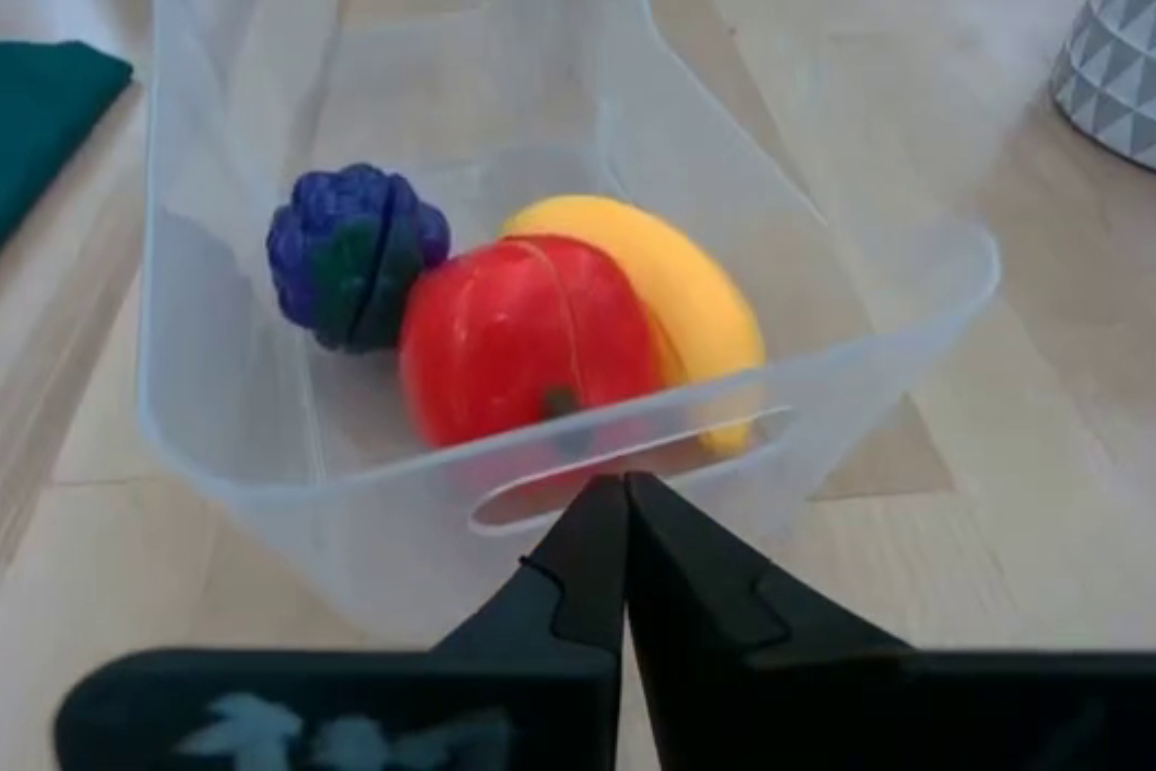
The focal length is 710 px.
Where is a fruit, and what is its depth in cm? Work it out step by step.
Pixel: (526, 331)
Opposite edges: (398, 362), (638, 300)
Size in pixels = √((638 - 398)² + (362 - 300)²) = 248 px
Real size ≈ 5.5 cm
Depth = focal length · real size / size in pixels = 710 · 5.5 / 248 = 15.7 cm
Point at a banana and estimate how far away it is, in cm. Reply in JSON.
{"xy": [706, 331], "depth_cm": 16.7}
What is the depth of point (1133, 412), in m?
0.20
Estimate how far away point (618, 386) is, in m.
0.15
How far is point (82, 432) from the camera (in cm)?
19.0
